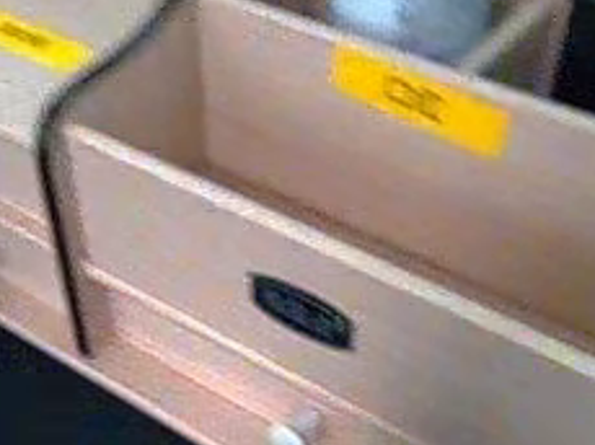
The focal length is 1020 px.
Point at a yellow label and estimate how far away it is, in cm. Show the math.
Location: (384, 86)
Edges: (334, 62), (504, 137)
Apparent span = sqrt((504 - 334)**2 + (137 - 62)**2) = 186 px
Physical span ~ 5.0 cm
Distance from the camera = focal length * physical span / apparent span = 1020 * 5.0 / 186 = 27.4 cm
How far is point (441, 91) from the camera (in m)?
0.252
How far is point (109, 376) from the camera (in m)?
0.321
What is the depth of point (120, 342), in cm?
32.7
